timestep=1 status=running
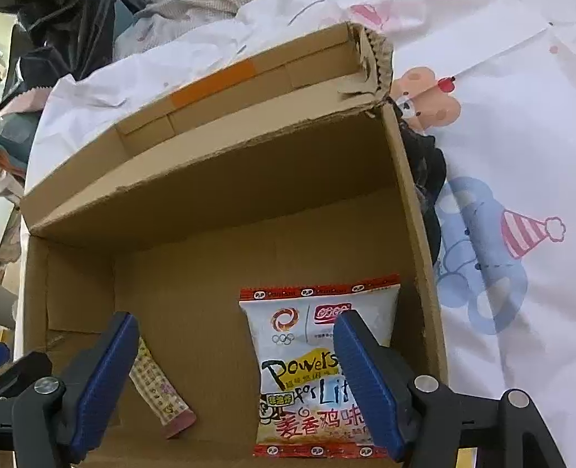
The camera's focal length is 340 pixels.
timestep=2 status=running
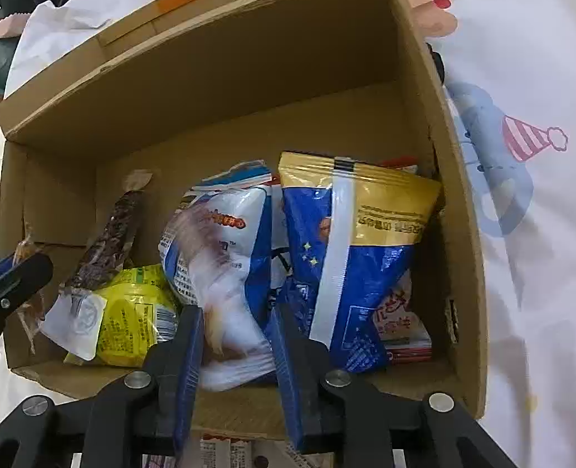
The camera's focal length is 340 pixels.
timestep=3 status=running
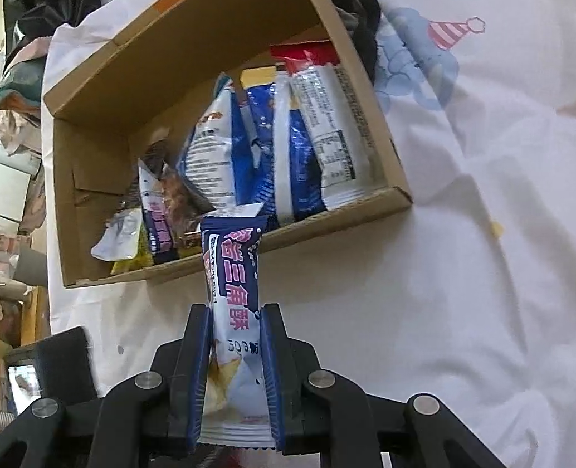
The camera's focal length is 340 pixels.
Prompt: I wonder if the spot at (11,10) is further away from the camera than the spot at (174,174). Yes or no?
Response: Yes.

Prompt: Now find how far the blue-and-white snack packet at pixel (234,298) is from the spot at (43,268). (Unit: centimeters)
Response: 183.5 centimetres.

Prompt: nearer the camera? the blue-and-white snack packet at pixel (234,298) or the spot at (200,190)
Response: The blue-and-white snack packet at pixel (234,298).

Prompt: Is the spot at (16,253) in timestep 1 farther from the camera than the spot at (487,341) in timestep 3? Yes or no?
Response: Yes.

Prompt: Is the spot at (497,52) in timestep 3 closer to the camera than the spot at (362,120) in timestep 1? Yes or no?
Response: No.

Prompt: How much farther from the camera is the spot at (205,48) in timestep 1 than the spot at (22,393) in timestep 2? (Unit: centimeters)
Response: 34.4 centimetres.

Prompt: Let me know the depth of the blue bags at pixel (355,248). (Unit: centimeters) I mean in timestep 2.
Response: 14.0 centimetres.

